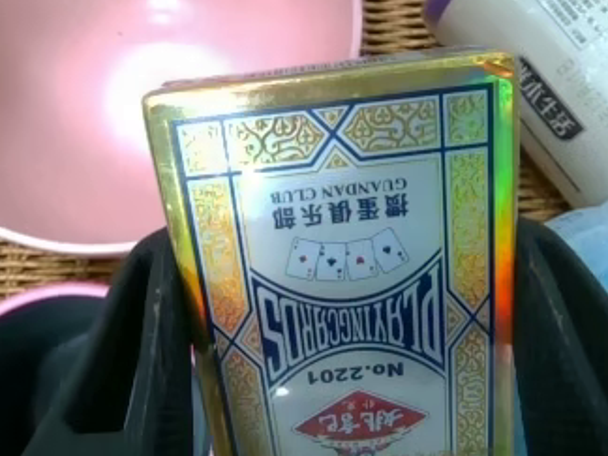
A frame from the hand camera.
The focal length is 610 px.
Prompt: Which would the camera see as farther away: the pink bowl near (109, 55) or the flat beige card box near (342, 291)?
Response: The pink bowl

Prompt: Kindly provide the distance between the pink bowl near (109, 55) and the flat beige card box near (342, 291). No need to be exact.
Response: Approximately 181 millimeters

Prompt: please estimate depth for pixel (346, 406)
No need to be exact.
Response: Approximately 119 millimeters

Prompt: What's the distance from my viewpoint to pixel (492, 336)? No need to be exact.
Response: Approximately 115 millimeters

